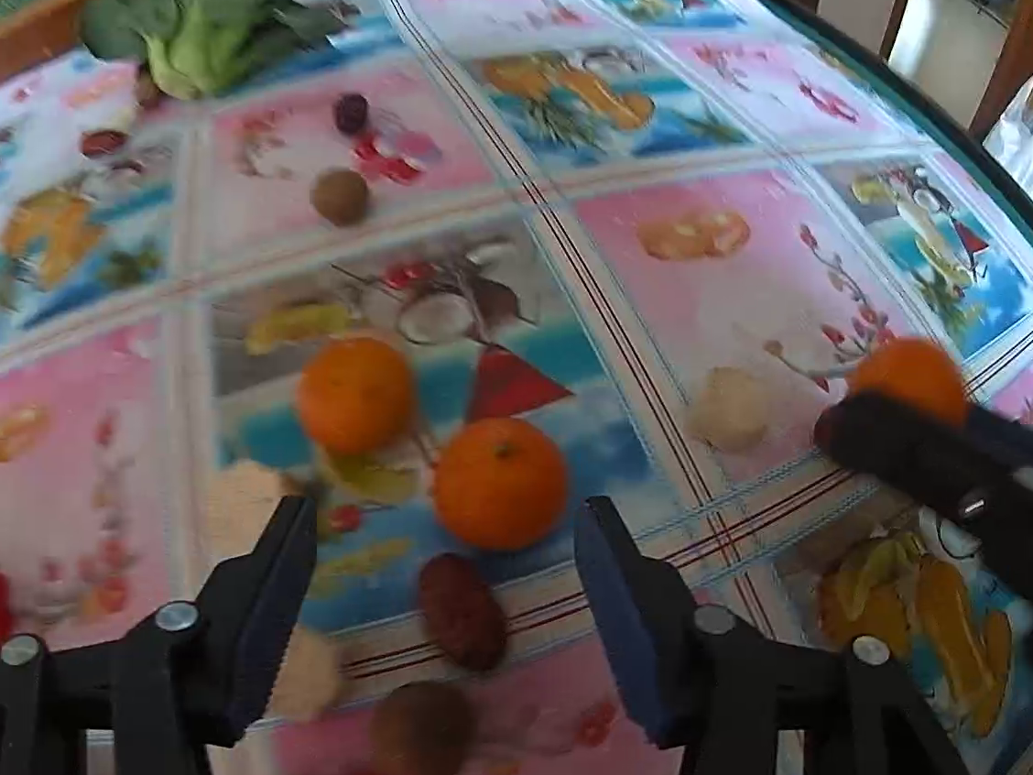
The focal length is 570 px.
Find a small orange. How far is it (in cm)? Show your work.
Position in the image: (502, 477)
Opposite edges: (435, 474), (567, 494)
Size in the image = √((567 − 435)² + (494 − 474)²) = 134 px
Physical size ≈ 3.2 cm
Distance from the camera = focal length × physical size / size in the image = 570 × 3.2 / 134 = 13.6 cm
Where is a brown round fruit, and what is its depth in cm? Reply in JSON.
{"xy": [420, 729], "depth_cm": 10.2}
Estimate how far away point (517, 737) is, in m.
0.114
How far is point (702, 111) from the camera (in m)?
0.255
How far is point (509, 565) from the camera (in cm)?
14.0
